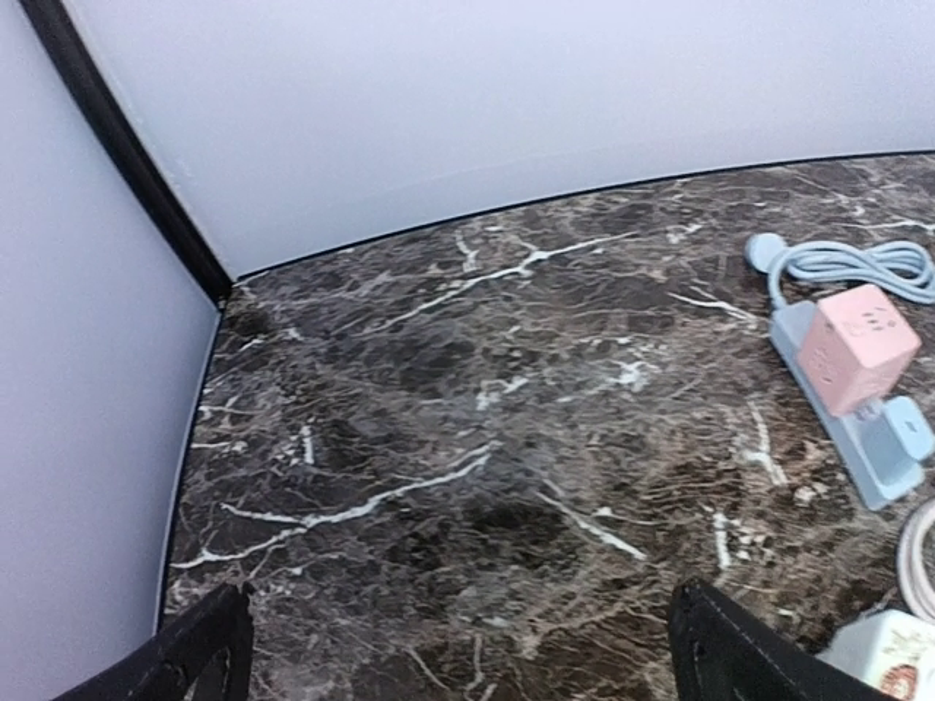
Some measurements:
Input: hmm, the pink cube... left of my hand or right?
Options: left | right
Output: right
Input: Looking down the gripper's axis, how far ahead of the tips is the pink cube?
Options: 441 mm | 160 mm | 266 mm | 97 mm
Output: 160 mm
